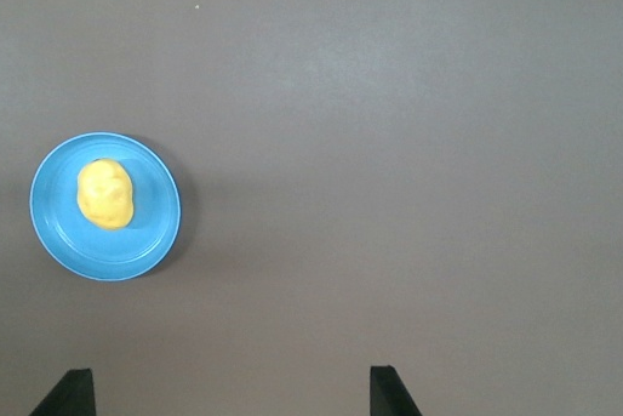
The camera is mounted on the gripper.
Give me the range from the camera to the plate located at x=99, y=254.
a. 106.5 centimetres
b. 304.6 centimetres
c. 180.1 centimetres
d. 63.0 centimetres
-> d. 63.0 centimetres
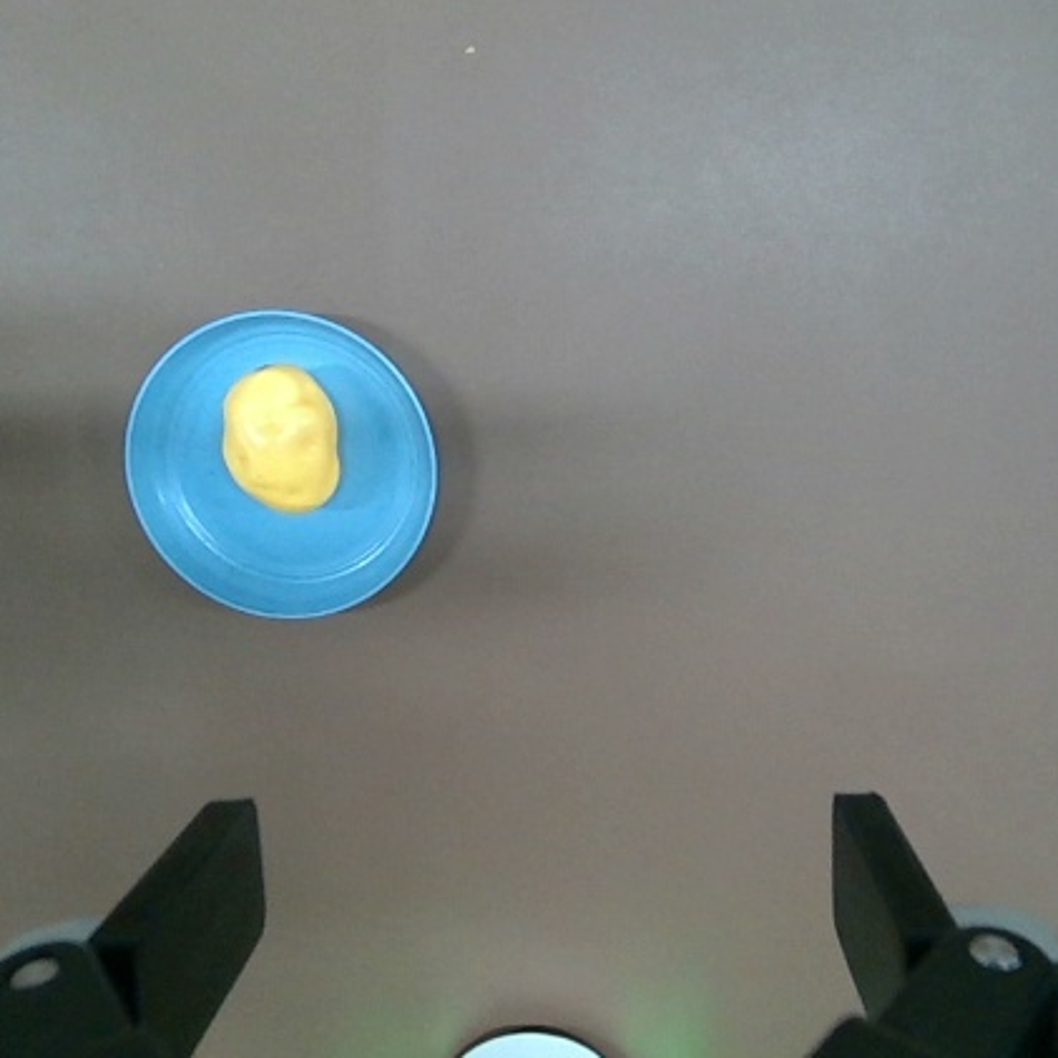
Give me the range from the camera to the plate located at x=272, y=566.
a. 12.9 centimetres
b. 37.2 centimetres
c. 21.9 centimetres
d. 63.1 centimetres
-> d. 63.1 centimetres
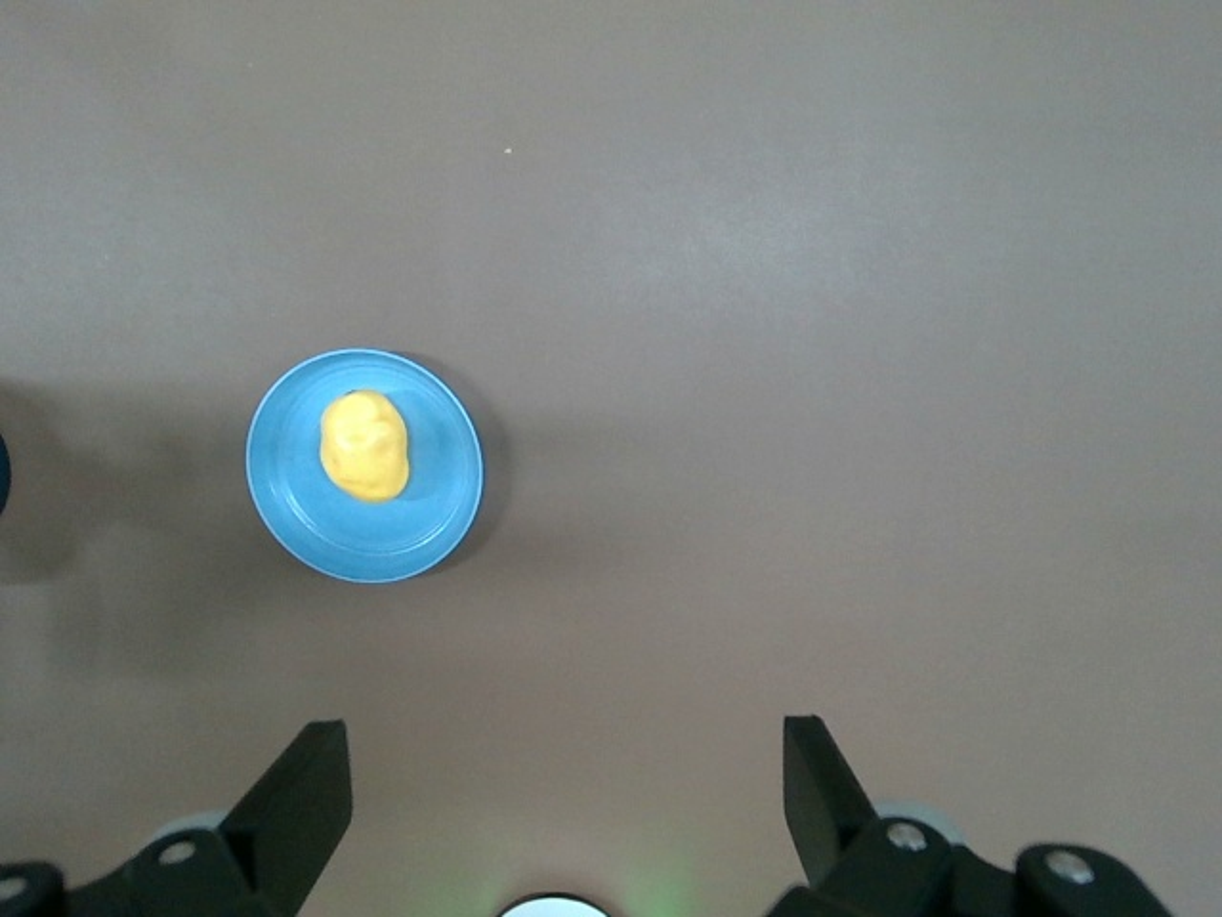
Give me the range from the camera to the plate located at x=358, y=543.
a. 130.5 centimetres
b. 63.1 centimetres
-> b. 63.1 centimetres
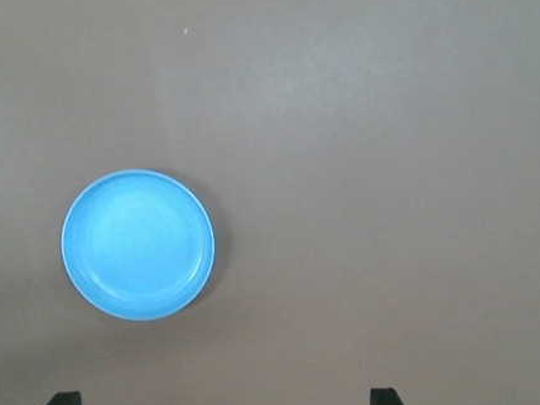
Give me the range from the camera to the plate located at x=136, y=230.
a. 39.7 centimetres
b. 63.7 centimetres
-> b. 63.7 centimetres
